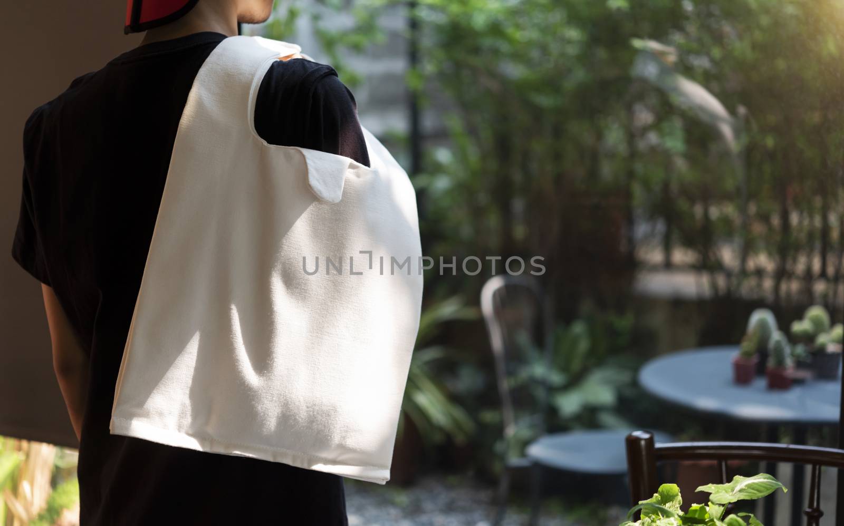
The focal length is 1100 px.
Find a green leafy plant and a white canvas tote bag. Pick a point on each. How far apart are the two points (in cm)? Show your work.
Green leafy plant: pixel (427, 385), depth ≈ 356.0 cm
White canvas tote bag: pixel (269, 296), depth ≈ 131.7 cm
Gap in the image plane ≈ 40.6 cm
Depth gap = 356.0 − 131.7 = 224.3 cm
Straight-line distance = √(gap in the image plane² + depth gap²) = √(40.6² + 224.3²) = 227.9 cm
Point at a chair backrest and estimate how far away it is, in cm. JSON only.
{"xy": [509, 337], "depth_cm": 361.0}
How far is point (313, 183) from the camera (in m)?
1.31
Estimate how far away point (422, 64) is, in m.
3.75
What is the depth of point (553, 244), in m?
3.60
